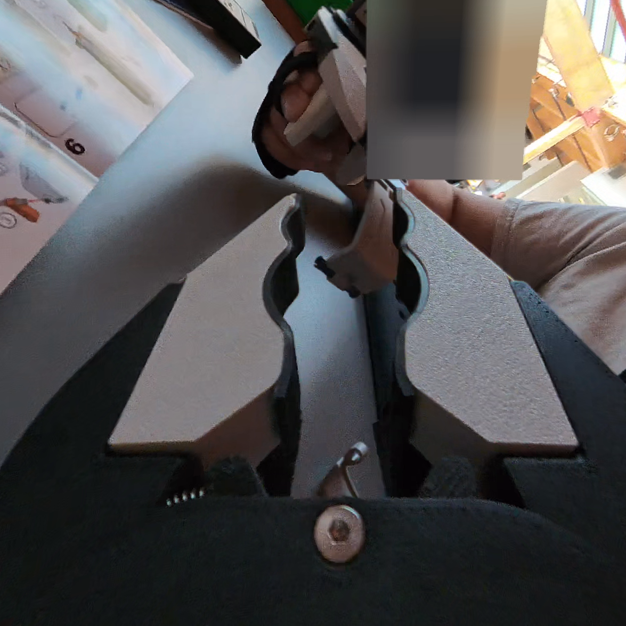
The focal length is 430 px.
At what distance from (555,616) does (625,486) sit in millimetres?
22

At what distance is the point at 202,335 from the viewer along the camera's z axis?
0.086m

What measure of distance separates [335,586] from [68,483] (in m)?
0.039

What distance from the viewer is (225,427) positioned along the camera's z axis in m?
0.072

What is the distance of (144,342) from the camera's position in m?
0.086

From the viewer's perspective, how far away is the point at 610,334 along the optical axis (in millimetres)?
343

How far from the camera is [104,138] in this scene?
0.195 metres

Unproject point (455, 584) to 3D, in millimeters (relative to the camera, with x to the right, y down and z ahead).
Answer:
(16, 28, 51)

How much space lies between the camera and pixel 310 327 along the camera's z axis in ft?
0.923

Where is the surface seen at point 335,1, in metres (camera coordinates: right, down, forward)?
(0.045, -0.627, 0.752)

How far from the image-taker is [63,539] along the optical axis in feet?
0.207

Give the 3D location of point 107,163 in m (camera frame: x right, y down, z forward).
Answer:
(-0.091, -0.070, 0.192)

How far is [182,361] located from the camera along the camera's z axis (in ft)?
0.268

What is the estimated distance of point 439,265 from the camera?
0.096m
